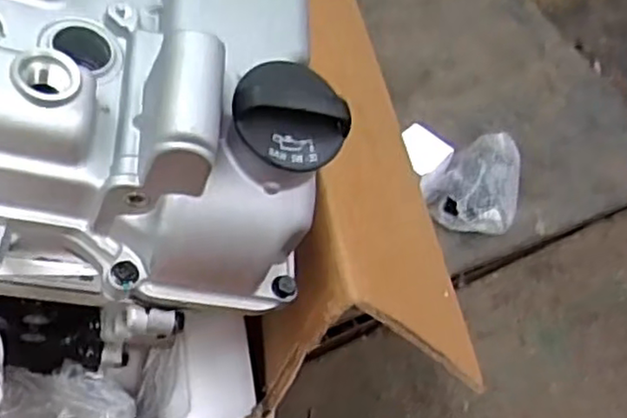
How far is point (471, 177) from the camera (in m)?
0.90
